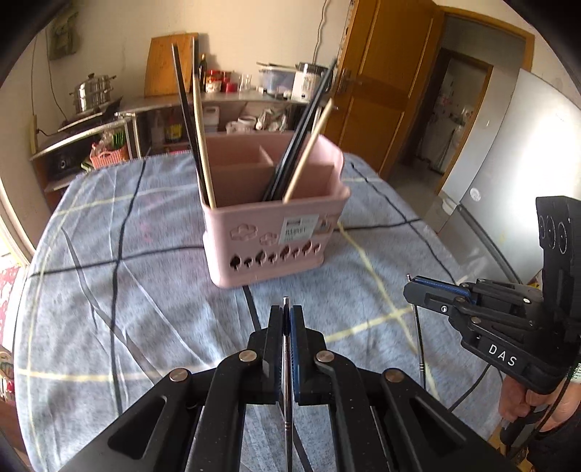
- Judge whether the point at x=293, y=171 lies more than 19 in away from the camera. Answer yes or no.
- no
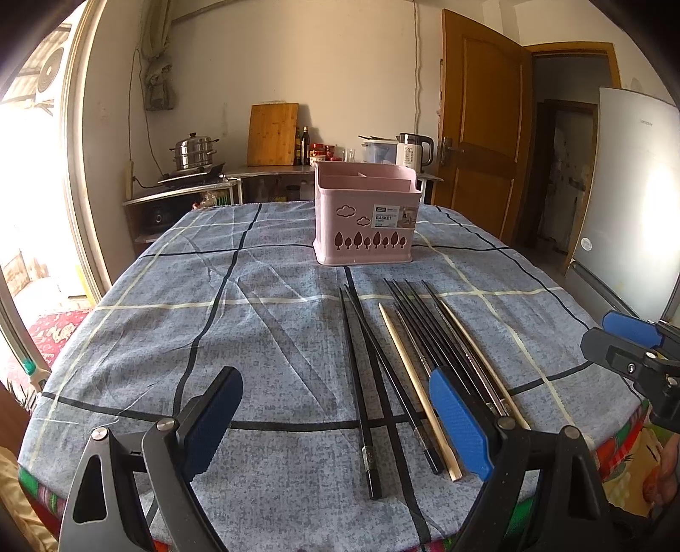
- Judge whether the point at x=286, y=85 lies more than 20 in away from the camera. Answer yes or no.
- yes
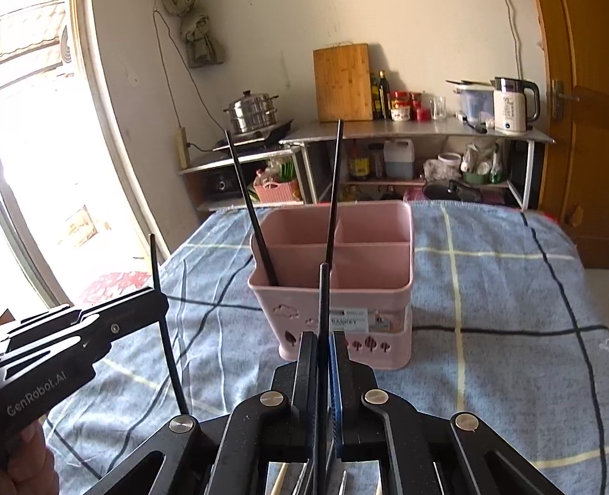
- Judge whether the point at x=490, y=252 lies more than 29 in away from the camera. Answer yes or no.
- no
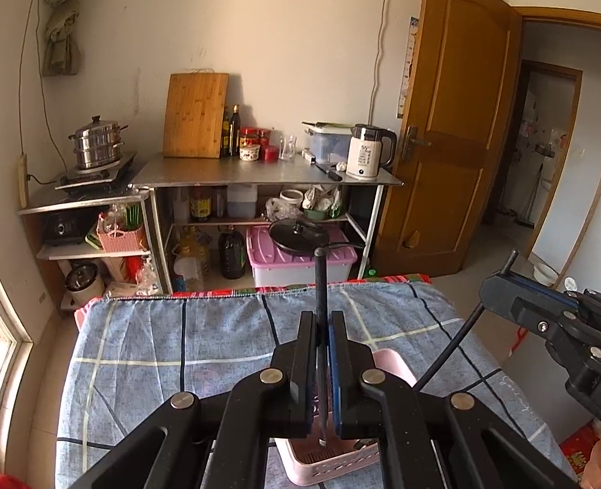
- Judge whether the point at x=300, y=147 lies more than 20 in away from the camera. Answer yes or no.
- yes
